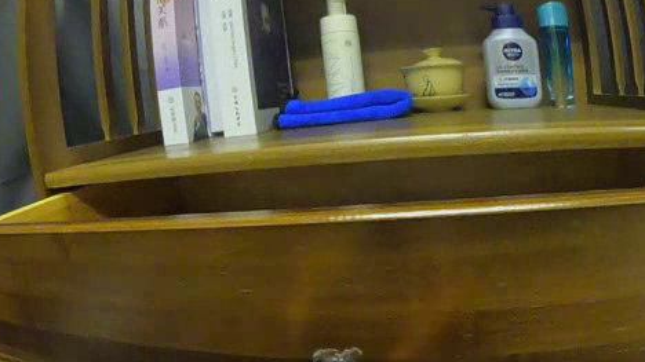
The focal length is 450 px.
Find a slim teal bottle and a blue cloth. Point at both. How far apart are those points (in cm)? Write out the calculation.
Slim teal bottle: pixel (554, 18), depth ≈ 42.5 cm
Blue cloth: pixel (382, 105), depth ≈ 44.6 cm
Offset across the image ≈ 23.7 cm
Depth offset = 44.6 - 42.5 = 2.1 cm
Straight-line distance = √(offset across the image² + depth offset²) = √(23.7² + 2.1²) = 23.8 cm
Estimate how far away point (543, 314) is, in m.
0.13
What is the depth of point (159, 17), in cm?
39.3
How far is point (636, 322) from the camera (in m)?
0.13
